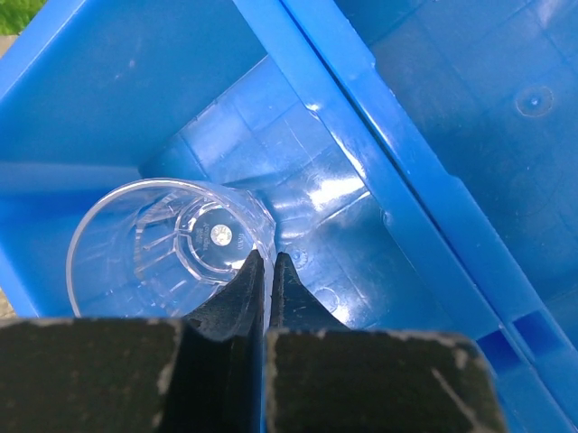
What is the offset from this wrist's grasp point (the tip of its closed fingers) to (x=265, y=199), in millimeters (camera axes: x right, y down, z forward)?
(-8, -30, 72)

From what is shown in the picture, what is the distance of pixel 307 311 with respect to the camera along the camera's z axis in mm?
85

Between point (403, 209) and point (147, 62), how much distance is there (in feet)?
0.43

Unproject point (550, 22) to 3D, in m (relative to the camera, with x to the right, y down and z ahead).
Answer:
(0.128, -0.096, 0.171)

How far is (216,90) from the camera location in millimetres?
213

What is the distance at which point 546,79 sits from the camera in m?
0.17

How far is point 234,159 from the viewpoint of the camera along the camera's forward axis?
224mm

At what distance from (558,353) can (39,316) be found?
179 millimetres

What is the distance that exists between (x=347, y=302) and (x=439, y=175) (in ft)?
0.45

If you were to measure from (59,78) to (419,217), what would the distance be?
0.15 metres

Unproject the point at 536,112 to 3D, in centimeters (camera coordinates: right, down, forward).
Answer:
(12.6, -5.4, 17.7)

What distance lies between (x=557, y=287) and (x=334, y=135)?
0.534ft

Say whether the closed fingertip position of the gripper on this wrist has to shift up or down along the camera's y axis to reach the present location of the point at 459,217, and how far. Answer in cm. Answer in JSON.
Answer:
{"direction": "up", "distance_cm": 1.8}

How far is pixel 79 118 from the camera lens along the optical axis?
0.544 feet

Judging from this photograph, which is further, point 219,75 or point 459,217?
point 219,75

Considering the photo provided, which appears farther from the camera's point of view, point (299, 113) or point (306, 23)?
point (299, 113)

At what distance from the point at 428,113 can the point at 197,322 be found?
6.65 inches

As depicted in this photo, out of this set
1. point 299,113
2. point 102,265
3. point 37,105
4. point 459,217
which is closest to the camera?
point 459,217

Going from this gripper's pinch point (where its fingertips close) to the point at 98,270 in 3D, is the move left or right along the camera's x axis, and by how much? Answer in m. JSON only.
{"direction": "left", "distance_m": 0.083}

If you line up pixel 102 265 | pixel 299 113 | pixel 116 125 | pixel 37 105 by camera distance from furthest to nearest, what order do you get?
pixel 299 113 → pixel 116 125 → pixel 102 265 → pixel 37 105

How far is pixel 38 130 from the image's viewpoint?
15.8 cm

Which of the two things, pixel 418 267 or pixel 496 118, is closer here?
pixel 418 267

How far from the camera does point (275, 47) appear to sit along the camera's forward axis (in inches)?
4.00

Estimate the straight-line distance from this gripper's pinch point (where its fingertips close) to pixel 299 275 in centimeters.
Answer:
7.5

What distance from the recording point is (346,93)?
3.88 inches

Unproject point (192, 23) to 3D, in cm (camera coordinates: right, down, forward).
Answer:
(-4.1, -8.5, 15.1)

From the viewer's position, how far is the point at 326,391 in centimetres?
3.1
